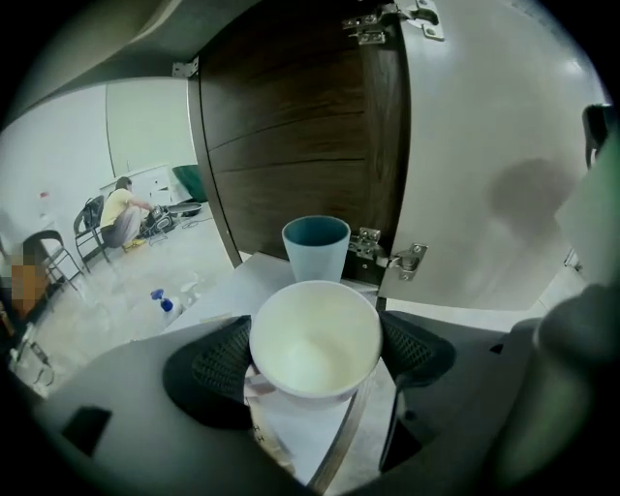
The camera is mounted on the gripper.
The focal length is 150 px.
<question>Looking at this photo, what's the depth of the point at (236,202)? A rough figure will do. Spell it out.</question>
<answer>Thirteen inches</answer>
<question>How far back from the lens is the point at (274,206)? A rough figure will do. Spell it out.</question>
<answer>Eleven inches</answer>
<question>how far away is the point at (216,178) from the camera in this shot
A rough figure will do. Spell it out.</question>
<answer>Thirteen inches</answer>
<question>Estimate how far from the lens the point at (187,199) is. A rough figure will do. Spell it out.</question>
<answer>Eighty-six inches</answer>
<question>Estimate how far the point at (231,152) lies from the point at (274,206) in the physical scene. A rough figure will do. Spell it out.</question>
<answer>Six inches</answer>
